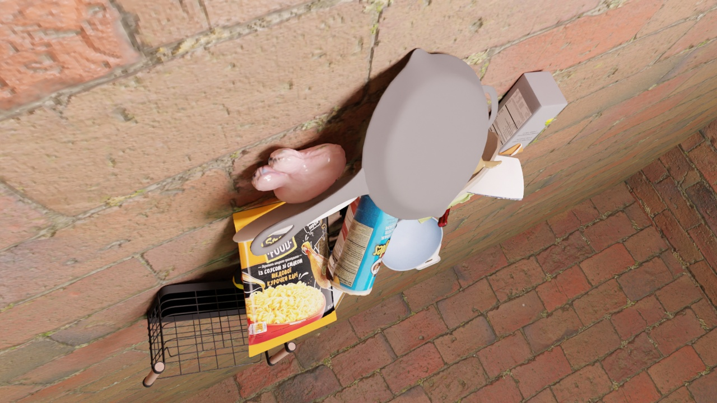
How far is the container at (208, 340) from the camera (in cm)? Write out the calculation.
Endpoints: (149, 353), (260, 353)
Physical span ≈ 19.7 cm
Apparent span = 260 − 149 = 111 px
Focal length ≈ 510 px
Distance from the camera = focal length × physical span / apparent span = 510 × 19.7 / 111 = 90.5 cm
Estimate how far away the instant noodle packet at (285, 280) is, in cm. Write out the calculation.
Endpoints: (277, 203), (292, 339)
Physical span ≈ 20.7 cm
Apparent span = √((292 − 277)² + (339 − 203)²) = 137 px
Distance from the camera = focal length × physical span / apparent span = 510 × 20.7 / 137 = 77.1 cm
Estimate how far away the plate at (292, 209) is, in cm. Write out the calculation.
Endpoints: (235, 242), (365, 183)
Physical span ≈ 17.9 cm
Apparent span = √((365 − 235)² + (242 − 183)²) = 143 px
Distance from the camera = focal length × physical span / apparent span = 510 × 17.9 / 143 = 63.8 cm
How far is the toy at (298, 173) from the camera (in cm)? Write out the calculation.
Endpoints: (252, 179), (344, 170)
Physical span ≈ 11.0 cm
Apparent span = √((344 − 252)² + (179 − 170)²) = 92 px
Distance from the camera = focal length × physical span / apparent span = 510 × 11.0 / 92 = 61.0 cm
